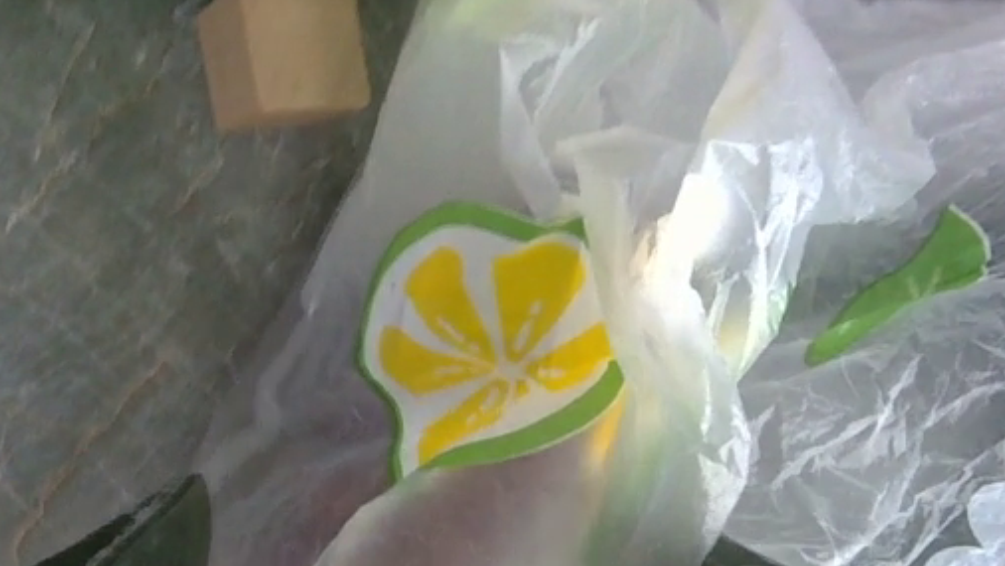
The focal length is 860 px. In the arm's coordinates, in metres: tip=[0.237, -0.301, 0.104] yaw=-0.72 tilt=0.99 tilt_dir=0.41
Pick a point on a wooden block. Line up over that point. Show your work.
Wooden block: at (277, 28)
Spot straight below the gripper: (216, 451)
Offset right in the image ~ 0.003 m
Offset up in the image ~ 0.101 m
Image right, in the arm's axes = (cos(yaw), sin(yaw)) = (cos(-0.72), sin(-0.72)) = (0.752, -0.659)
Image up, in the arm's axes = (-sin(yaw), cos(yaw)) = (0.659, 0.752)
Move = offset right * image right + offset up * image up = 0.003 * (0.752, -0.659) + 0.101 * (0.659, 0.752) = (0.069, 0.074) m
Goal = tip + move = (0.237, -0.301) + (0.069, 0.074) = (0.306, -0.227) m
Length of the move = sqrt(0.069**2 + 0.074**2) = 0.101 m
Lined up to begin with (within 0.02 m)? 0.101 >= 0.02, so no
